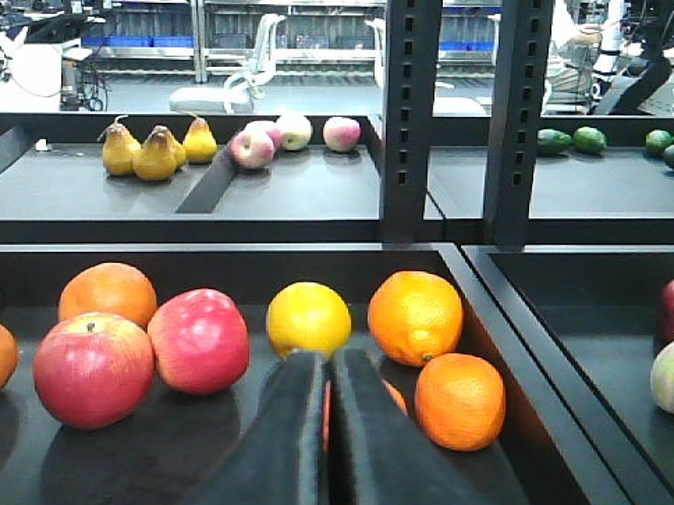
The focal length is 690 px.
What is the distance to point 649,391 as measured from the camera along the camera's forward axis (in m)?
0.666

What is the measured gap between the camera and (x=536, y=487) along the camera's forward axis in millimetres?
515

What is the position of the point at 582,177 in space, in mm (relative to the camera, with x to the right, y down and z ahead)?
(475, -145, 1361)

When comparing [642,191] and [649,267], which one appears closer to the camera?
[649,267]

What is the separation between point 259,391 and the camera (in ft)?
2.148

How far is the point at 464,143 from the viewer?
1582mm

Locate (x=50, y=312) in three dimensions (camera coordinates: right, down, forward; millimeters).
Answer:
(-330, 70, 806)

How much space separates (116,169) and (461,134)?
75.6 cm

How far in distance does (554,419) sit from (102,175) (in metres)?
1.055

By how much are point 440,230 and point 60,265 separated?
47.1cm

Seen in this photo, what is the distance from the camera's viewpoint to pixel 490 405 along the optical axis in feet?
1.803

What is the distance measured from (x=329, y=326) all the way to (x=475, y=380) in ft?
0.523

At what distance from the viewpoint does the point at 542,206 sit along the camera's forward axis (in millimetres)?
1177

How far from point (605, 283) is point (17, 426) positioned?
2.096 feet

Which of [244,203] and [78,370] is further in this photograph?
[244,203]

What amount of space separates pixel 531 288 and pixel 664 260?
156 millimetres

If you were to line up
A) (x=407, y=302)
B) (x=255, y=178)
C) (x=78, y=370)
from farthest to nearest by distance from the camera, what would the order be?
(x=255, y=178)
(x=407, y=302)
(x=78, y=370)

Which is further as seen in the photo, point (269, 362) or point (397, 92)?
point (397, 92)

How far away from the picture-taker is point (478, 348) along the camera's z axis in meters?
0.645

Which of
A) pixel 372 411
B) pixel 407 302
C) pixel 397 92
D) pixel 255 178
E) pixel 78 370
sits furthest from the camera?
pixel 255 178

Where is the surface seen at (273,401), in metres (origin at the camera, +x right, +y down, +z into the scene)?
(-0.009, 0.021, 0.098)

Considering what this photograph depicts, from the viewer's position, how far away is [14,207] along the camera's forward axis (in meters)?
1.135

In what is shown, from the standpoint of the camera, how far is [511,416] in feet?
1.844
